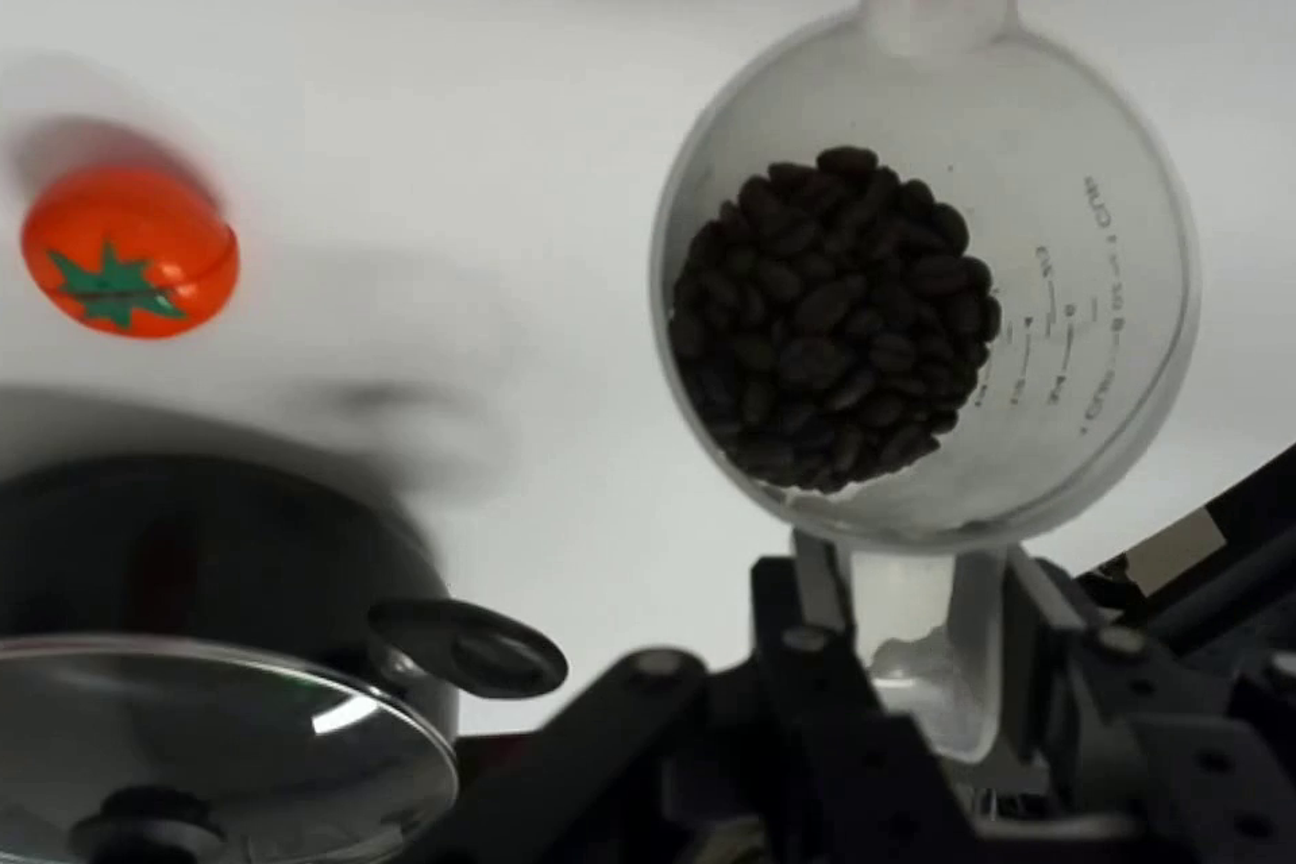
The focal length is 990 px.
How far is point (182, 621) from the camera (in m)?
0.363
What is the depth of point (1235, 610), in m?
0.593
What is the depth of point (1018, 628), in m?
0.150
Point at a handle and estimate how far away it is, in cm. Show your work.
Pixel: (473, 645)
Endpoints: (370, 610), (563, 682)
Apparent size = sqrt((563 - 370)**2 + (682 - 610)**2) = 206 px
True size ~ 8.0 cm
Distance from the camera = focal length * true size / apparent size = 990 * 8.0 / 206 = 38.4 cm
